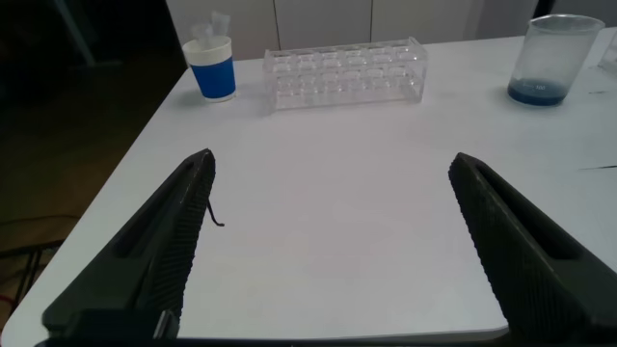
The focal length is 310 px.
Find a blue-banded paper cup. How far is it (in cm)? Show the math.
Position in the image: (210, 62)
Opposite edges: (207, 49), (218, 101)
Span in pixels = √((218 - 207)² + (101 - 49)²) = 53 px
Real span ≈ 8.5 cm
Distance from the camera = focal length × real span / span in pixels = 310 × 8.5 / 53 = 49.7 cm
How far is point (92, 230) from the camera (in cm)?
33.1
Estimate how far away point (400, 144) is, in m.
0.40
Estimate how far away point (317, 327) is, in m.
0.24
